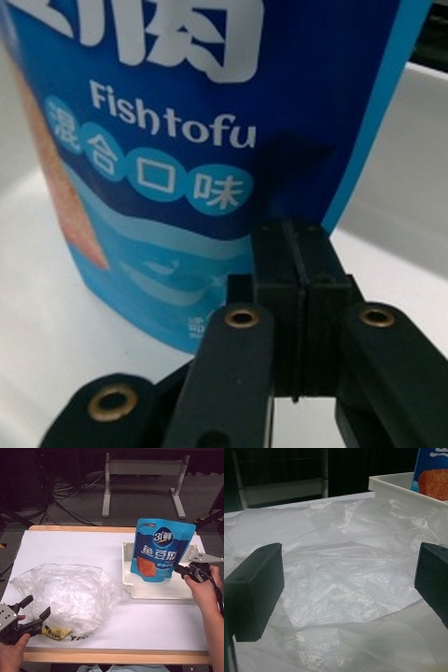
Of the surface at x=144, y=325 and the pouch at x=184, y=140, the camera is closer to the pouch at x=184, y=140.
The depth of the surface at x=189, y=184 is 10.7 cm.
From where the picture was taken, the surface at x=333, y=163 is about 10.5 cm away.
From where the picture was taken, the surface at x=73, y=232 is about 15.8 cm away.
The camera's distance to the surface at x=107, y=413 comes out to 5.5 cm.
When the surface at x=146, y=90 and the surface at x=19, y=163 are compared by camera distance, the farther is the surface at x=19, y=163.
